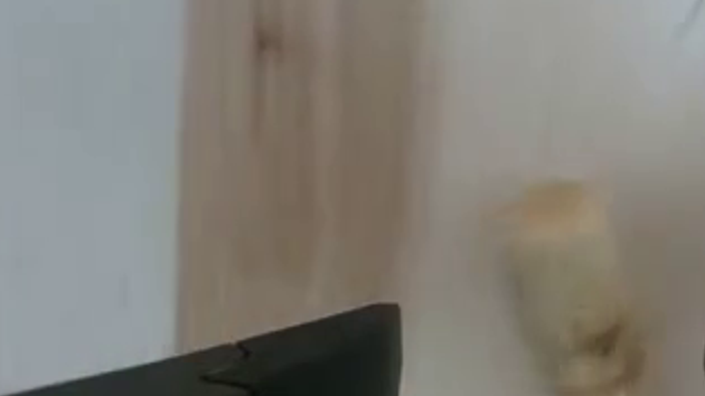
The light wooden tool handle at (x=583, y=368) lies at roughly 11.9 cm from the camera.
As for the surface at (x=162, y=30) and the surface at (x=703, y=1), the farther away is the surface at (x=162, y=30).
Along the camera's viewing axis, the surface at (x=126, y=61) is 13.1 cm out.
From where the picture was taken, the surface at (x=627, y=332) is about 11.9 cm away.
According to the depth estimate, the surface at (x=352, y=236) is 12.8 cm from the camera.
